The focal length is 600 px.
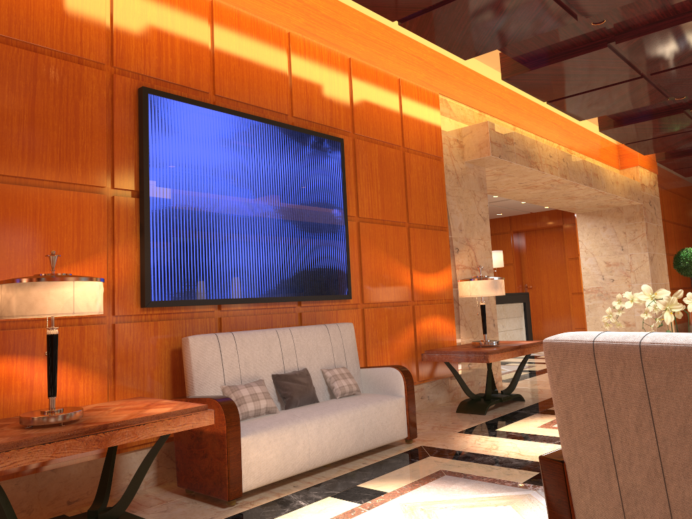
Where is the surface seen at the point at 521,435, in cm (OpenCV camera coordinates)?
(137, 156, 468)

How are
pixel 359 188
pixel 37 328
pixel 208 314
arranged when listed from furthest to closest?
pixel 359 188 > pixel 208 314 > pixel 37 328

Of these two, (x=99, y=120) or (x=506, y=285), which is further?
(x=506, y=285)

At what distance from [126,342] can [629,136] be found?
763 centimetres

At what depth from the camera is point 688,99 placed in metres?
7.35

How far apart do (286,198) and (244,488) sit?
225cm

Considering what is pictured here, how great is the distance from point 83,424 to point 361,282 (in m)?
3.13

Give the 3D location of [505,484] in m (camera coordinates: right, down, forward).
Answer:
(0.93, 1.45, 3.48)

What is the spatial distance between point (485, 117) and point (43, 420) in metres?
6.51

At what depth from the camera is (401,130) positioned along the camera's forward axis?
248 inches

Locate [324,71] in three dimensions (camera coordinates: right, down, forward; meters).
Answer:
(-0.19, -1.49, 5.44)

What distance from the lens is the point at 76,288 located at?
2.72 metres

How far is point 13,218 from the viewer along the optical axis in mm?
3307

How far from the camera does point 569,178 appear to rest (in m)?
8.86

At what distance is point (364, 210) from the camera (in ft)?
18.5

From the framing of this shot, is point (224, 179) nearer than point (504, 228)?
Yes

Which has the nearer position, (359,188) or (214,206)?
(214,206)

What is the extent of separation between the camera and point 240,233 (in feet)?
14.5

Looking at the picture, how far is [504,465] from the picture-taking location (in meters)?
3.86

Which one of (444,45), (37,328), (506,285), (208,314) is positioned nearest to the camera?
(37,328)

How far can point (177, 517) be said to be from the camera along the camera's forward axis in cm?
319

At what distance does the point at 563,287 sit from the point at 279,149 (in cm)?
1121

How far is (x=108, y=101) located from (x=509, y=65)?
156 inches
